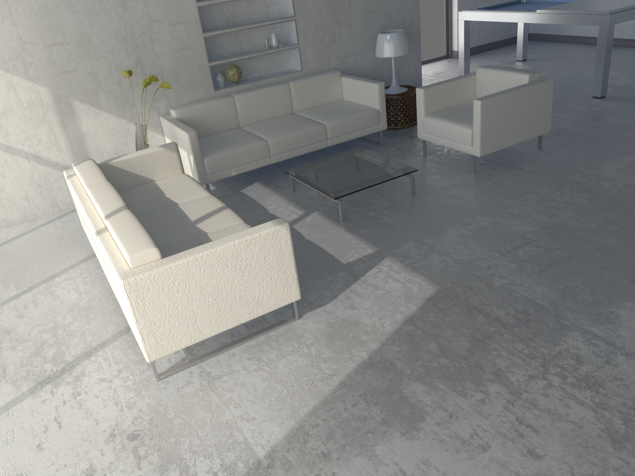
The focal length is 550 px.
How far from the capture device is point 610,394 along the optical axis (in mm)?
2196

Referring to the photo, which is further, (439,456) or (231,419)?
(231,419)

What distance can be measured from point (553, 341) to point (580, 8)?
15.0 feet

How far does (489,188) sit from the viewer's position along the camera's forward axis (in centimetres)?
409

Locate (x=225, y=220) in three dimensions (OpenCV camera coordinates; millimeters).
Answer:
(-543, -104, 3242)

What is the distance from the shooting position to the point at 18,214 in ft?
15.1

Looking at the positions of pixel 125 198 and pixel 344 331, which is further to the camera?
pixel 125 198

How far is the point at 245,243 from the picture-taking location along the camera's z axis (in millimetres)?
2519

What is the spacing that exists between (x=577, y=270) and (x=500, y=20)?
4501mm

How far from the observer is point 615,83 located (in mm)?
6168

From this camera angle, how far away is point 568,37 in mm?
8439

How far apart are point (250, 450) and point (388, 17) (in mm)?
4847

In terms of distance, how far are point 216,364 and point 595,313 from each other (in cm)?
185

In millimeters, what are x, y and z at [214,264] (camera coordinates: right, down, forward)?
(-465, 119, 2477)

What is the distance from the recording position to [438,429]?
2146 mm

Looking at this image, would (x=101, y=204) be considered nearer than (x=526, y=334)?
No

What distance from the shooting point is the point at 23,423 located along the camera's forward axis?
8.08 ft

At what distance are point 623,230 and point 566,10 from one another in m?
3.44

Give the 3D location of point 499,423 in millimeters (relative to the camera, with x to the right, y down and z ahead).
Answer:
(707, 721, 2136)

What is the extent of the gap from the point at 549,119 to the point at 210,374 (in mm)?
3444

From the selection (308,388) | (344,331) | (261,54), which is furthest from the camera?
(261,54)

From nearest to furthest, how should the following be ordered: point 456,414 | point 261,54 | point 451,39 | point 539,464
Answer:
1. point 539,464
2. point 456,414
3. point 261,54
4. point 451,39

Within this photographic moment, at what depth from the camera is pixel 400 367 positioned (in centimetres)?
248
